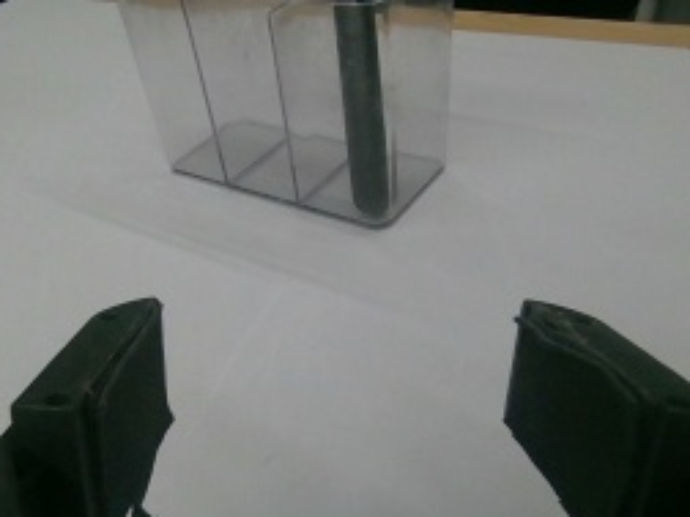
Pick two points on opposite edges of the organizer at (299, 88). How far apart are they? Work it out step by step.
Actual size ≈ 13.1 cm
Edges: (154, 113), (444, 113)
Apparent size = 444 − 154 = 290 px
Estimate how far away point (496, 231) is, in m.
0.234
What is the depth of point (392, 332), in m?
0.202
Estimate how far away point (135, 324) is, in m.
0.091
